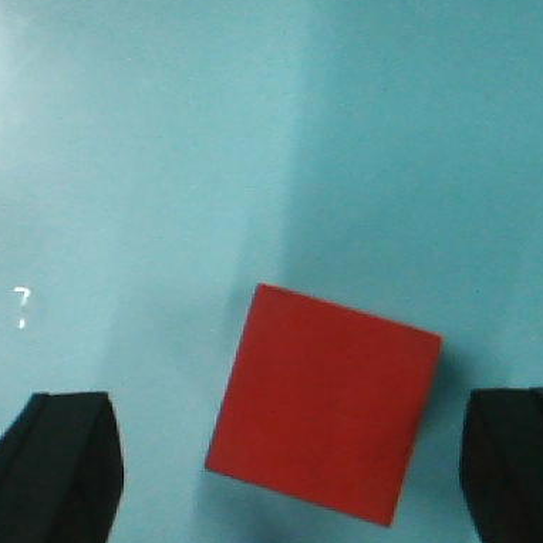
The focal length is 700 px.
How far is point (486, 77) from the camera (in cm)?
17.4
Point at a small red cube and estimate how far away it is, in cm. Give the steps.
Position in the image: (330, 380)
Opposite edges: (297, 497), (351, 310)
Apparent size = sqrt((351 - 297)^2 + (497 - 310)^2) = 195 px
Physical size ≈ 3.7 cm
Depth = focal length * physical size / apparent size = 700 * 3.7 / 195 = 13.3 cm
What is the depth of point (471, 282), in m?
0.170
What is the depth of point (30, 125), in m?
0.177
